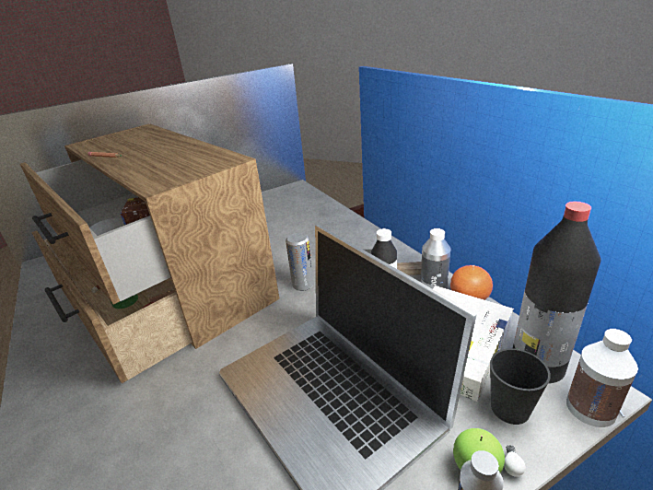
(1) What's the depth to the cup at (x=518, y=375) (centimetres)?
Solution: 67.8 cm
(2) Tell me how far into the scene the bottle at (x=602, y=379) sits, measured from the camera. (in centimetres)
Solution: 59.8 cm
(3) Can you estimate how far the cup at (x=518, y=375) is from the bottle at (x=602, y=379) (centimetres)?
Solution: 11.5 cm
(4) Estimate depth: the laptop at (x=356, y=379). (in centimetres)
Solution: 73.4 cm
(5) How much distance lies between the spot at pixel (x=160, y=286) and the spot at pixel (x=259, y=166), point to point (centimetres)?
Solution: 68.6 cm
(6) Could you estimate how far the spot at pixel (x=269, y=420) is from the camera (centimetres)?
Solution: 67.6 cm
